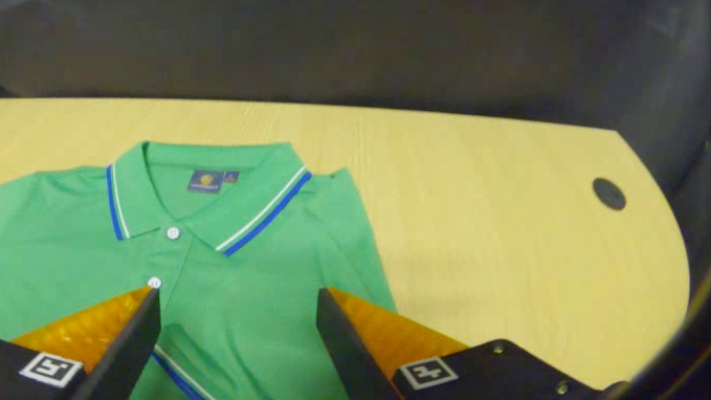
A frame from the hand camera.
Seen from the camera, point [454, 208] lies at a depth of 27.7 cm.
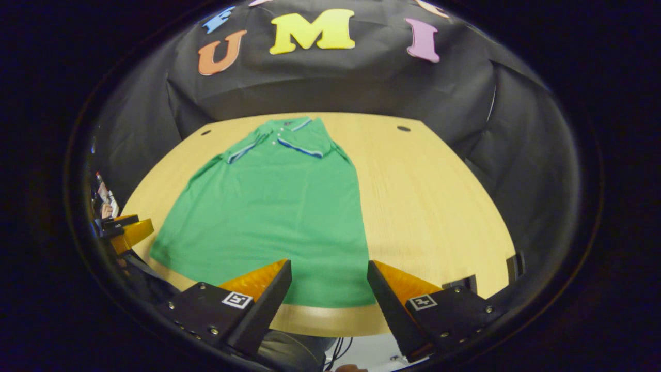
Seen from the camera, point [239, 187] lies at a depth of 30.3 cm.
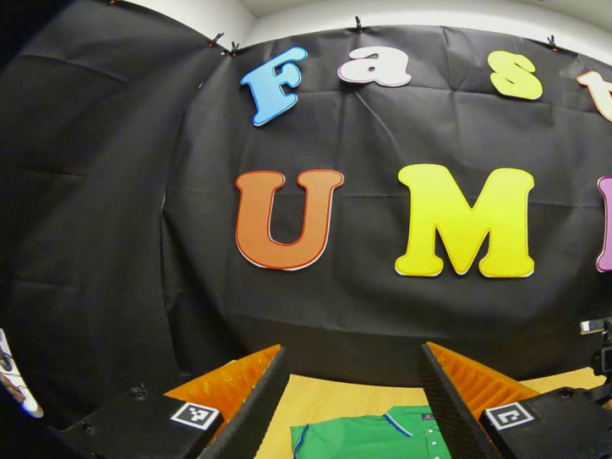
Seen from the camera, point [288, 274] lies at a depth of 68.8 cm.
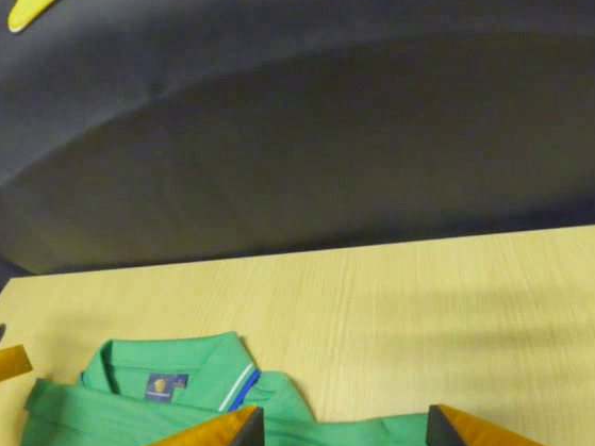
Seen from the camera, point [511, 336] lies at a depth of 17.3 cm.
